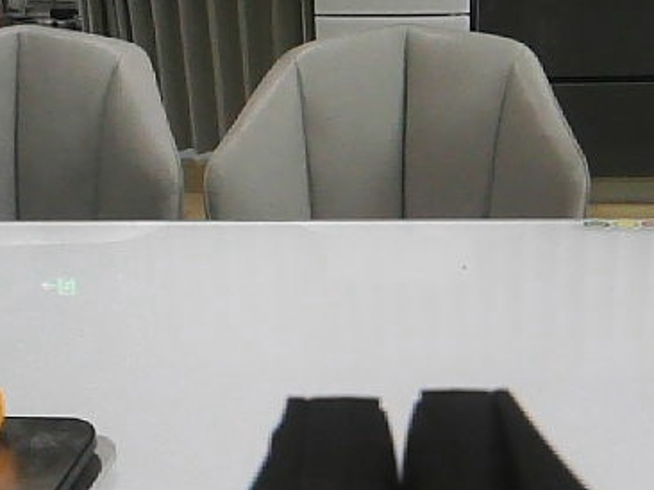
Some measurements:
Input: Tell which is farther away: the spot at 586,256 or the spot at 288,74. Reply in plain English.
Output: Comparing the spot at 288,74 and the spot at 586,256, the more distant object is the spot at 288,74.
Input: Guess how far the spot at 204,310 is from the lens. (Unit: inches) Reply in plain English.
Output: The scene depth at the spot at 204,310 is 27.8 in.
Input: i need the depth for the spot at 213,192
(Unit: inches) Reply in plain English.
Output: The estimated depth of the spot at 213,192 from the camera is 44.0 in.
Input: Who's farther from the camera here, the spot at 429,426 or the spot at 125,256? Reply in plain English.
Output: Out of the spot at 429,426 and the spot at 125,256, the one further from the camera is the spot at 125,256.
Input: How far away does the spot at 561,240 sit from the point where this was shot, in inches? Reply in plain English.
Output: From the viewpoint of this photo, the spot at 561,240 is 32.3 in away.
